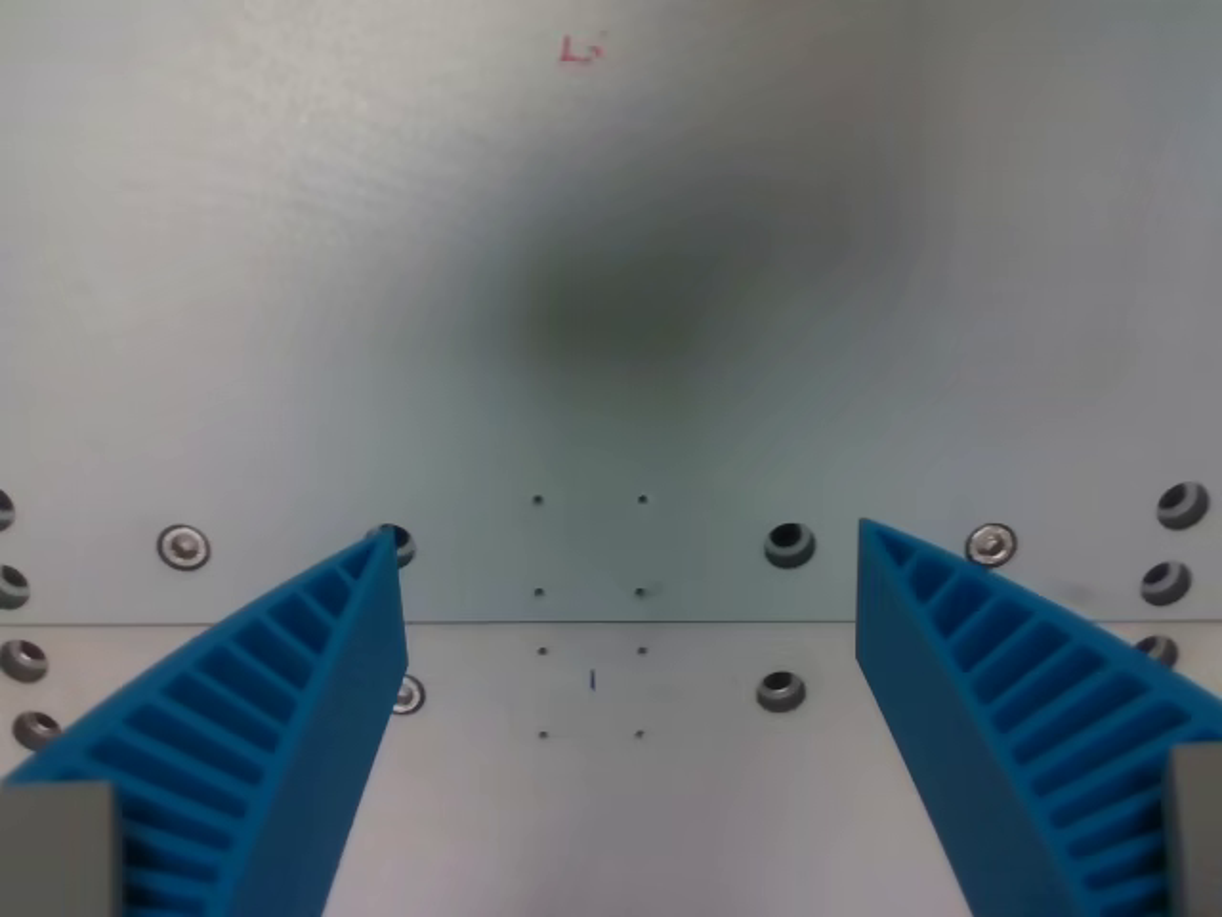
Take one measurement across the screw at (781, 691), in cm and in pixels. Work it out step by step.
True size ≈ 1.8 cm
Edges: (757, 691), (804, 691)
Size in pixels = 804 - 757 = 47 px
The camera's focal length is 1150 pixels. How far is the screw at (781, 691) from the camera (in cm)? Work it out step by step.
Distance = focal length * true size / size in pixels = 1150 * 1.8 / 47 = 44.0 cm
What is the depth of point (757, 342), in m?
0.38
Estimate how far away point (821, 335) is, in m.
0.38
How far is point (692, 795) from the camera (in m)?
0.46
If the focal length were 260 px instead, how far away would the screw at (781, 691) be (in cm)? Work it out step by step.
Distance = focal length * true size / size in pixels = 260 * 1.8 / 47 = 10.0 cm
